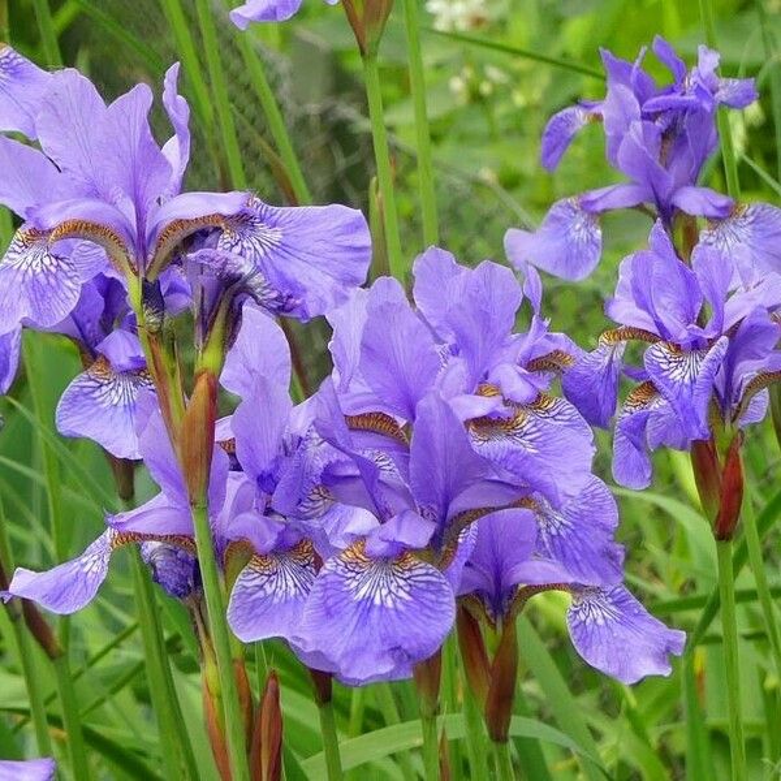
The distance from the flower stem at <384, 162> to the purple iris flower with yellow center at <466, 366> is 12.0 cm.
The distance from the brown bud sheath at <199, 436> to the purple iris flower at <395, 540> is 6.1 cm.
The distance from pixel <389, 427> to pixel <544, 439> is 4.5 cm.
